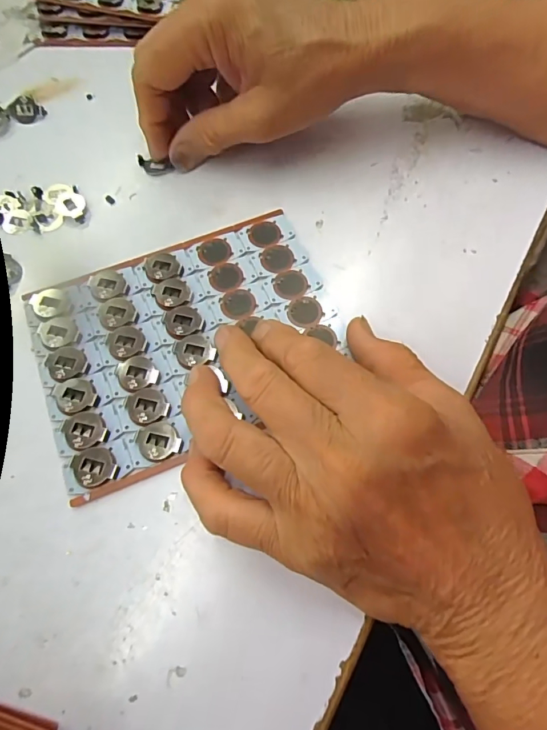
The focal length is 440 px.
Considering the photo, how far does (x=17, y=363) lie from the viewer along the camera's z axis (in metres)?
0.222

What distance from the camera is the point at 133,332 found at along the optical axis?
223mm

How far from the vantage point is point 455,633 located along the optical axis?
16.0 cm

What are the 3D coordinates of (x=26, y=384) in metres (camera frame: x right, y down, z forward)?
(-0.121, 0.010, 0.216)

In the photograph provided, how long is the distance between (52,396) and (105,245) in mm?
92

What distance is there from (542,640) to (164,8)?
0.415 metres

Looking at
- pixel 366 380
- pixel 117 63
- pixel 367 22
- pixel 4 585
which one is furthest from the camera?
pixel 117 63

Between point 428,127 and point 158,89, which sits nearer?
point 158,89

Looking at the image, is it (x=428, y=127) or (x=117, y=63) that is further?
(x=117, y=63)

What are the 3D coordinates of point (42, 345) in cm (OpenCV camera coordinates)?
(-11.6, -1.0, 22.2)

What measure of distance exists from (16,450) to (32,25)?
311 millimetres

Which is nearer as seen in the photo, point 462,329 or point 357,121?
point 462,329

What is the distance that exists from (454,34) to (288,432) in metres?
0.214

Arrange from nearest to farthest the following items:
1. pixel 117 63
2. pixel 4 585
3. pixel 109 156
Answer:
1. pixel 4 585
2. pixel 109 156
3. pixel 117 63

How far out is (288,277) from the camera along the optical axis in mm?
239

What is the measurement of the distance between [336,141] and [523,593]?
0.848 ft

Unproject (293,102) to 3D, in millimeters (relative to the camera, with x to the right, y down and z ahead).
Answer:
(10, -136, 228)

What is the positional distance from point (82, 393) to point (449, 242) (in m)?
0.211

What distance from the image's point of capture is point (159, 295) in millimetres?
232

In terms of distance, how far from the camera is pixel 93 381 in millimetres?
216

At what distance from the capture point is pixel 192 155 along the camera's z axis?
0.262m

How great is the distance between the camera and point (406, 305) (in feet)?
0.770

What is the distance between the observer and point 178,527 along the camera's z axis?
0.192 meters
